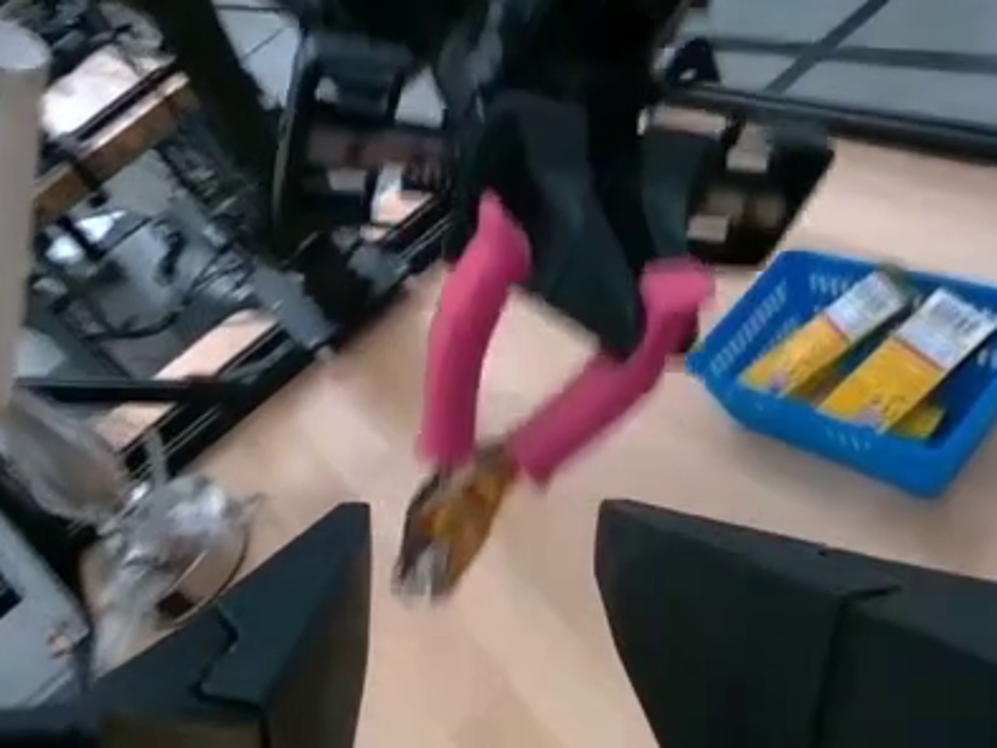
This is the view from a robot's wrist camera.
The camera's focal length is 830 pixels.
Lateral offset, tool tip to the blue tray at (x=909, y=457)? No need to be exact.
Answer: 24 centimeters right, more or less.
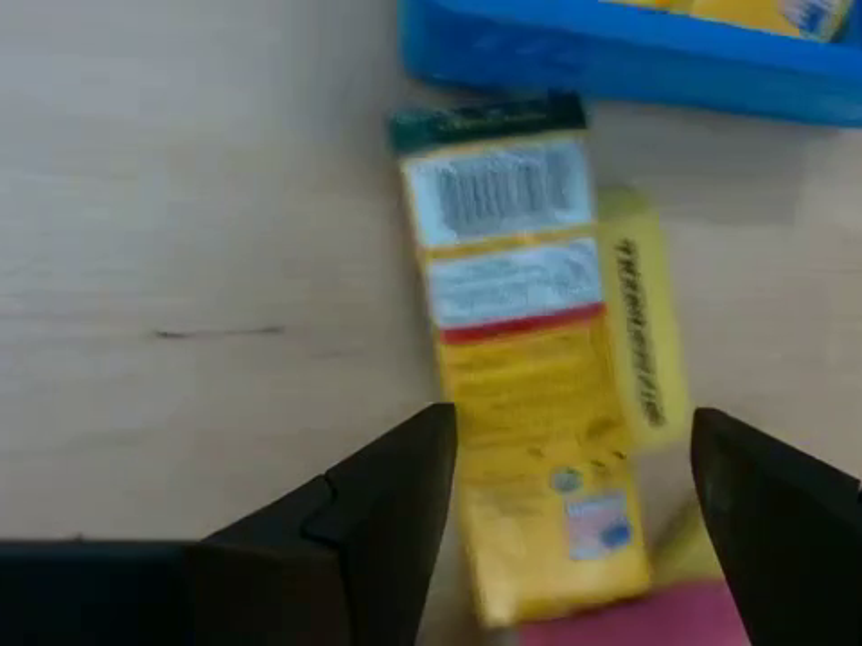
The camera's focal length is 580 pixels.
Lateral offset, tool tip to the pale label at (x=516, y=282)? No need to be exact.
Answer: 1 centimeter left, more or less.
